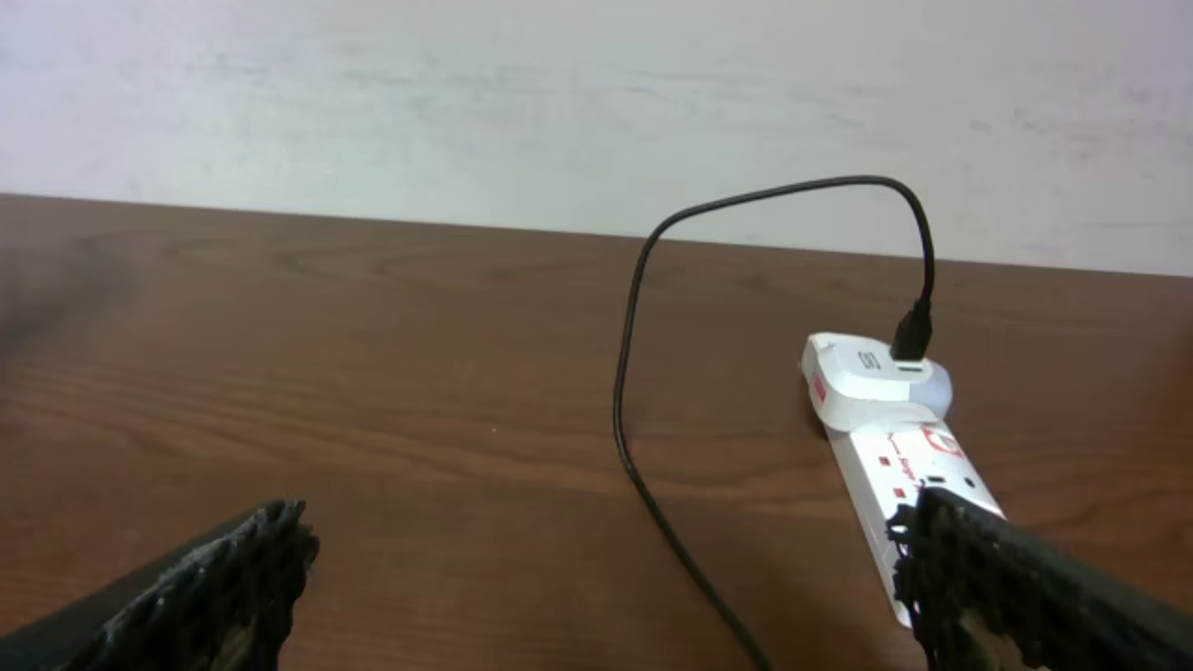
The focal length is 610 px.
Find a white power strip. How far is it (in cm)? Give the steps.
Location: (880, 397)
Endpoints: (847, 485), (959, 441)
Size in the image = sqrt((959 - 847)**2 + (485 - 441)**2) = 120 px
Physical size ~ 6.3 cm
Distance from the camera = focal length * physical size / size in the image = 610 * 6.3 / 120 = 32.0 cm
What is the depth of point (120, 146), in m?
0.613
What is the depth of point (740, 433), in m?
0.361
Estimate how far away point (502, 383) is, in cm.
39.8
